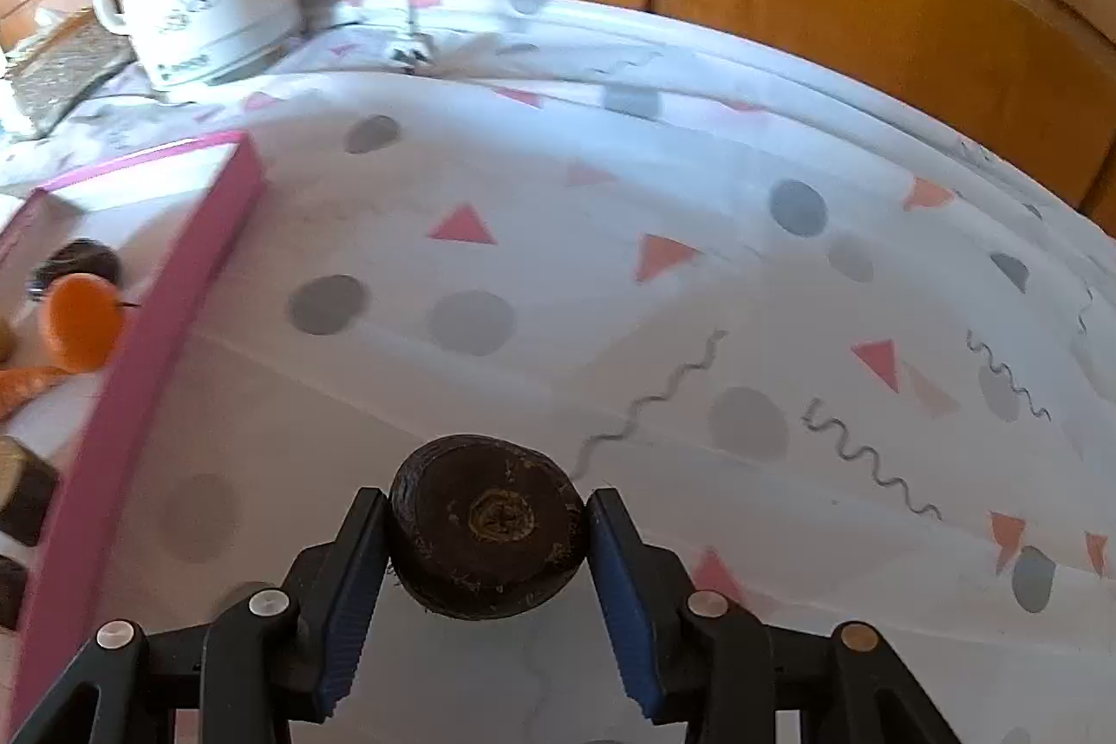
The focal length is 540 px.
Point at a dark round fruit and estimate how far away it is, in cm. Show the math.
Position in the image: (486, 522)
Endpoints: (388, 527), (587, 527)
Size in the image = 587 - 388 = 199 px
Actual size ≈ 4.2 cm
Depth = focal length * actual size / size in the image = 540 * 4.2 / 199 = 11.4 cm
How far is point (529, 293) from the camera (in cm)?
19.6
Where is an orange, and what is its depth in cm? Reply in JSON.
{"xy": [81, 311], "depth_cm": 16.1}
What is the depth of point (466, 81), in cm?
25.4
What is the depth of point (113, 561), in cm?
13.7
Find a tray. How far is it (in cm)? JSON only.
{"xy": [172, 205], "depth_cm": 24.6}
